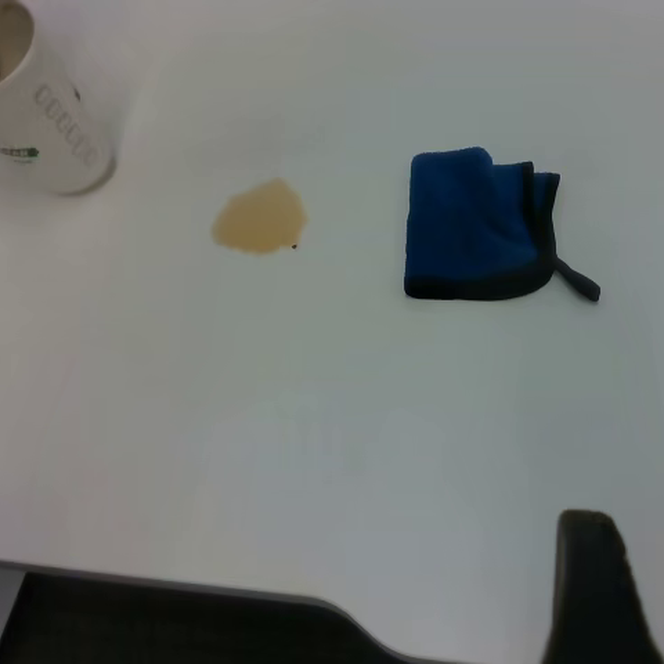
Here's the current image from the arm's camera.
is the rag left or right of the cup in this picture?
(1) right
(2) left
1
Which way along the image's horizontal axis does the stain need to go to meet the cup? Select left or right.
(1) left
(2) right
1
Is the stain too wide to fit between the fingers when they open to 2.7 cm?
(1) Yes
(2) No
1
